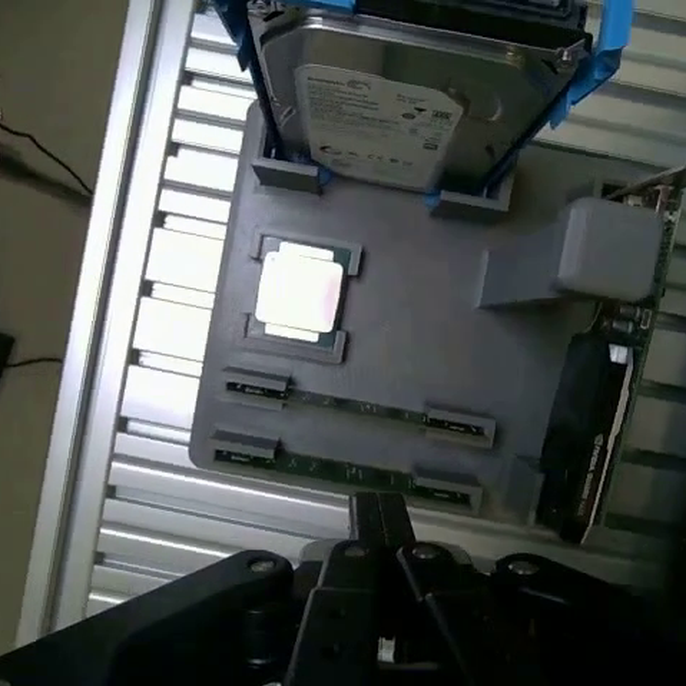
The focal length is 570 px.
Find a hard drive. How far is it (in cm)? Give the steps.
Pixel: (417, 96)
Edge pixels: (264, 96), (559, 96)
Size in the image = 559 - 264 = 295 px
Real size ≈ 10.9 cm
Distance = focal length · real size / size in the image = 570 · 10.9 / 295 = 21.1 cm
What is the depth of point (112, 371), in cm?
32.3
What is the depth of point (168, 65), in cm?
31.7
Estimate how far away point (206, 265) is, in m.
0.319
